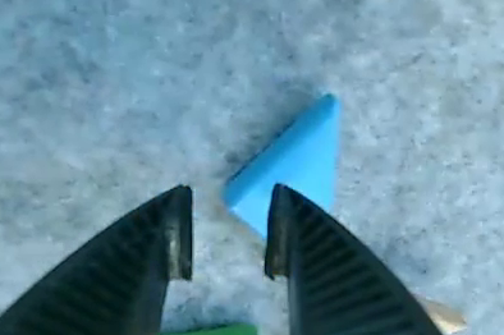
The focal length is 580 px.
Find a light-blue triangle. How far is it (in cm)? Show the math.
Location: (292, 161)
Edge pixels: (271, 141), (332, 207)
Size in the image = √((332 - 271)² + (207 - 141)²) = 90 px
Actual size ≈ 2.1 cm
Depth = focal length × actual size / size in the image = 580 × 2.1 / 90 = 13.5 cm
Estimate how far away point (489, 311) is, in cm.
16.3
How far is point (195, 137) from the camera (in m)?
0.131
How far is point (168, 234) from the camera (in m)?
0.110
